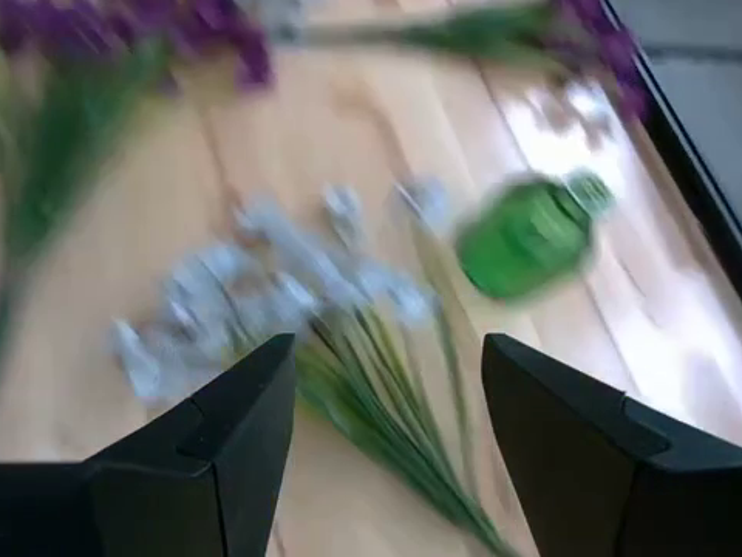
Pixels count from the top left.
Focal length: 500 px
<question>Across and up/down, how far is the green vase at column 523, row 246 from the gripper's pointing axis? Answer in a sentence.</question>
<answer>You'd move 8.0 cm to the right and 2.5 cm down.</answer>
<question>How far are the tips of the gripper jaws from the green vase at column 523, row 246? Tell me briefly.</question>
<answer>18.2 cm from the fingertips.</answer>
